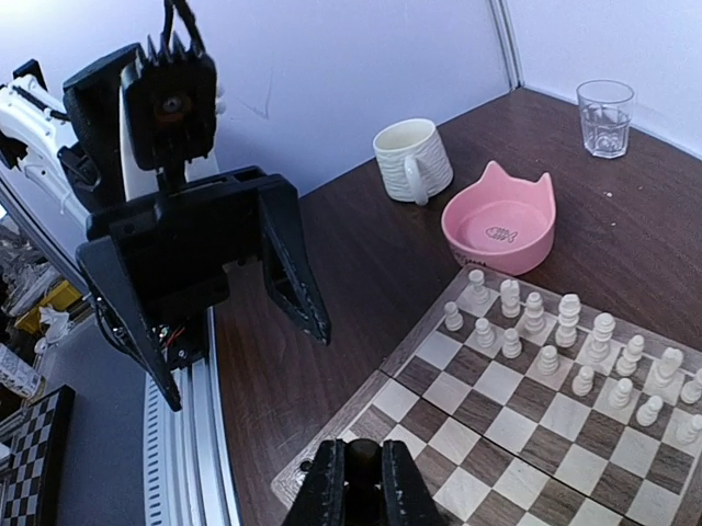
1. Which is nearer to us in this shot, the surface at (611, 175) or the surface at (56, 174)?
surface at (56, 174)
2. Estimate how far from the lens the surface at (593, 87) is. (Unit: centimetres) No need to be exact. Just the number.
42
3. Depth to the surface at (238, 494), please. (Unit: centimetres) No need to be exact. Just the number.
29
